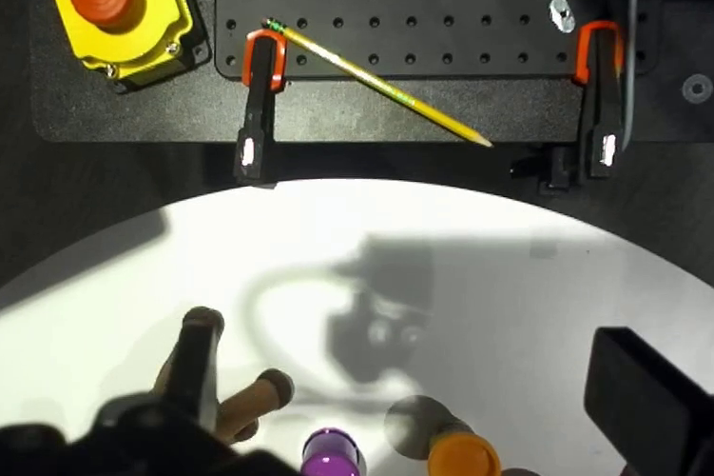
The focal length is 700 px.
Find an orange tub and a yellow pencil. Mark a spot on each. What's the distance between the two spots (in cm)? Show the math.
Orange tub: at (465, 468), depth ≈ 49.9 cm
Yellow pencil: at (379, 84), depth ≈ 49.8 cm
Offset in the image plane ≈ 28.2 cm
Depth offset = 49.9 - 49.8 = 0.1 cm
Total distance = sqrt(offset in the image plane^2 + depth offset^2) = sqrt(28.2^2 + 0.1^2) = 28.2 cm
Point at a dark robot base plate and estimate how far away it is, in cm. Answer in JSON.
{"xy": [448, 32], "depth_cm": 49.6}
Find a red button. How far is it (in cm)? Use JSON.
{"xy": [118, 3], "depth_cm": 43.7}
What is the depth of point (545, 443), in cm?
54.9
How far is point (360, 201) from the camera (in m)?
0.548
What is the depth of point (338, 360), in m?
0.563
